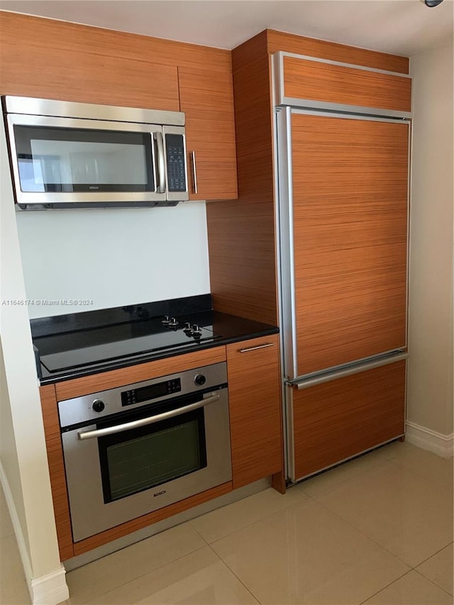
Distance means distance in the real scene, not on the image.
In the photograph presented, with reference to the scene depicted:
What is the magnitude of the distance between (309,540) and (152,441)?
809 mm

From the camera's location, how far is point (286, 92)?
2.09 metres

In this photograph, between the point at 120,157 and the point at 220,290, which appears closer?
the point at 120,157

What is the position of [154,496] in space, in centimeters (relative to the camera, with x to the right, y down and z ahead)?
(-31, 83, 203)

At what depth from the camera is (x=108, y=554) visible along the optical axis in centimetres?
203

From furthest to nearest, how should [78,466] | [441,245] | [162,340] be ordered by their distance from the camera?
[441,245] > [162,340] > [78,466]

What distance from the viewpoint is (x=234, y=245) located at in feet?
8.14

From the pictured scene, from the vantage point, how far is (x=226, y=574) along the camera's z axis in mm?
1888

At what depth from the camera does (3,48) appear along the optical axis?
1775 millimetres

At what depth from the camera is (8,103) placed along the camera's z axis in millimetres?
1757

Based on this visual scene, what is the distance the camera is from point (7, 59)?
178 centimetres

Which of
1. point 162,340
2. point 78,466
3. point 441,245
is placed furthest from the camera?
point 441,245

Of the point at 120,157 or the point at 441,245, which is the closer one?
the point at 120,157

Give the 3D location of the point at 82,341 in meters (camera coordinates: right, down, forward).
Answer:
(-0.67, 0.18, 2.20)

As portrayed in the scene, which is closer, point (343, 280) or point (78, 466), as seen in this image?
point (78, 466)

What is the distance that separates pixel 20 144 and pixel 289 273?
1.24 meters

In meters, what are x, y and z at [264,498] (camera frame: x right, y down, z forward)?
(0.19, 0.98, 2.38)

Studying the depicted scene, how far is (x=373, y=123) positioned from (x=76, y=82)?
55.9 inches

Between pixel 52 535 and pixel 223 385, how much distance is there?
2.91 ft

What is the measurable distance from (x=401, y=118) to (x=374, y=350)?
125 centimetres

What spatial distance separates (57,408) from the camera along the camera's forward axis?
1.75 metres

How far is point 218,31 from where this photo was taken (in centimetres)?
206

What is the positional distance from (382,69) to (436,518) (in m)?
2.23
